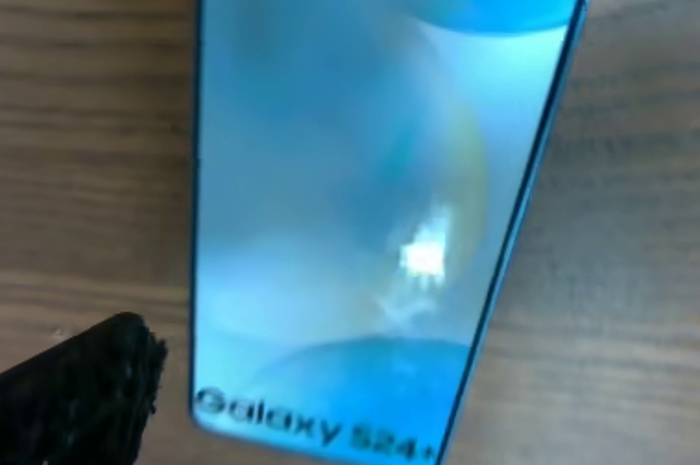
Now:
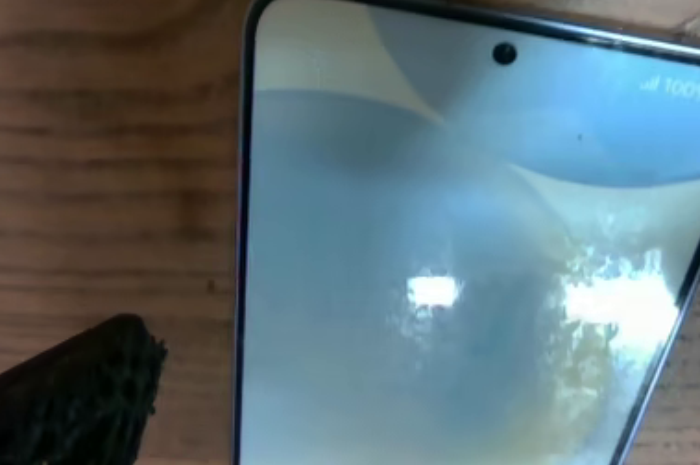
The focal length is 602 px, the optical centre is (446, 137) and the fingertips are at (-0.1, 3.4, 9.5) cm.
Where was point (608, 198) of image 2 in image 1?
[479, 44]
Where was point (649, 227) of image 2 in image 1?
[512, 71]
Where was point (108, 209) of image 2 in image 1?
[91, 56]
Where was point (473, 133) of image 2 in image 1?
out of view
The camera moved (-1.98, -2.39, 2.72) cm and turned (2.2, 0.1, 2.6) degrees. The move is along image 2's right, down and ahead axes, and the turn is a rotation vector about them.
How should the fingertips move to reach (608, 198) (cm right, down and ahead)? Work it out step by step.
Match in image 1: (479, 44)
Lens distortion: small
Corrected for the turn = (479, 44) rotated by (-2.2, -0.1, -2.6) degrees = (474, 66)
Shift in x = 474 − 608 = -134 px
Pixels from centre = 474 − 446 = 28 px
Depth = (focal length × move right − pixels from centre × move ahead) / shift = (602 × (-1.98) − 28 × 2.72) / (-134) = (-1191.96 − 76.16) / (-134) = -1268.12 / (-134) = 9.5 cm
Right of the camera = (x − centre x) × depth / focal length = (608 − 446) × 9.5 / 602 = 2.6 cm
Down from the camera = (y − centre y) × depth / focal length = (198 − 137) × 9.5 / 602 = 1.0 cm
From the fingertips = (right, down, depth) − fingertips = (2.6, 1.0, 9.5) − (-0.1, 3.4, 9.5) = (2.7, -2.4, 0.0) cm
Between the fingers? no
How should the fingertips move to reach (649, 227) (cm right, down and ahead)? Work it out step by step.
Match in image 1: (512, 71)
Lens distortion: small
Corrected for the turn = (512, 71) rotated by (-2.2, -0.1, -2.6) degrees = (508, 91)
Shift in x = 508 − 649 = -141 px
Pixels from centre = 508 − 446 = 62 px
Depth = (focal length × move right − pixels from centre × move ahead) / shift = (602 × (-1.98) − 62 × 2.72) / (-141) = (-1191.96 − 168.64) / (-141) = -1360.6 / (-141) = 9.6 cm
Right of the camera = (x − centre x) × depth / focal length = (649 − 446) × 9.6 / 602 = 3.2 cm
Down from the camera = (y − centre y) × depth / focal length = (227 − 137) × 9.6 / 602 = 1.4 cm
From the fingertips = (right, down, depth) − fingertips = (3.2, 1.4, 9.6) − (-0.1, 3.4, 9.5) = (3.3, -2.0, 0.1) cm
Between the fingers? maybe
